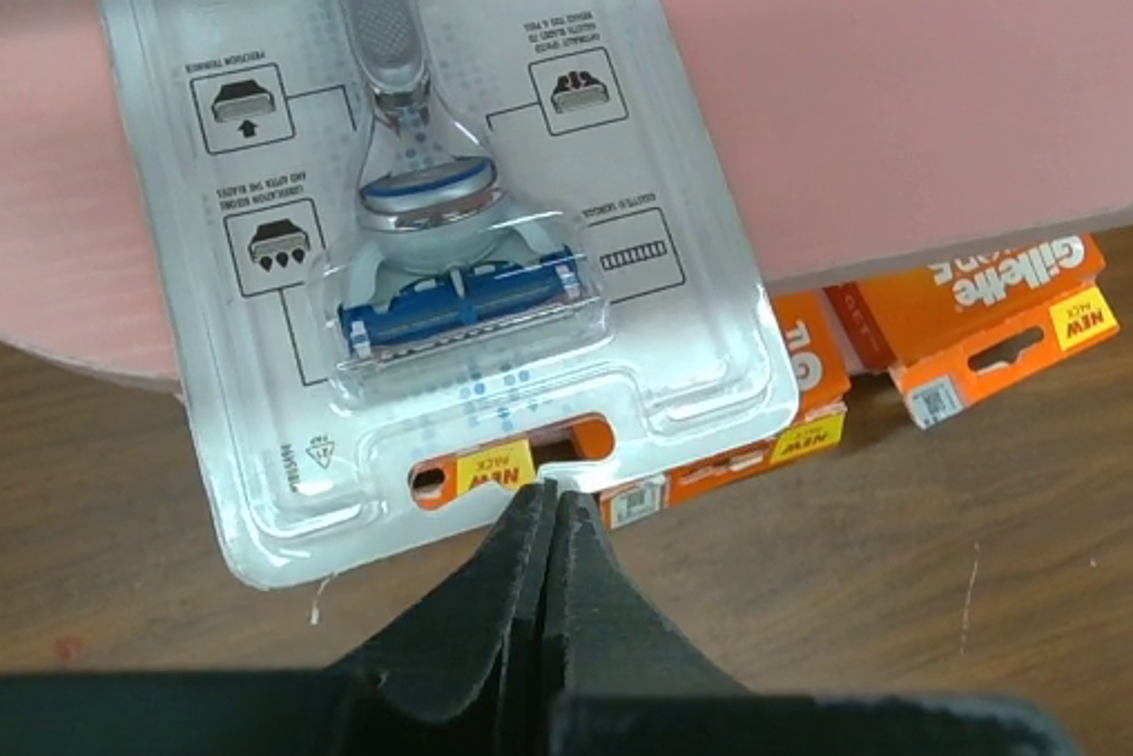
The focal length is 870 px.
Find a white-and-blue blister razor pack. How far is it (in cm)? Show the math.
Pixel: (444, 219)
Endpoints: (149, 212), (686, 78)
Size in the image = √((686 − 149)² + (212 − 78)²) = 553 px
Physical size ≈ 10.2 cm
Distance from the camera = focal length × physical size / size in the image = 870 × 10.2 / 553 = 16.0 cm
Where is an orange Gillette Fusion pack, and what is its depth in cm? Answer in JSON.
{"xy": [964, 326], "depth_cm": 32.6}
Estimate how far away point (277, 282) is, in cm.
14.8
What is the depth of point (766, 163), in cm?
17.1
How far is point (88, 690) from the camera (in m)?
0.033
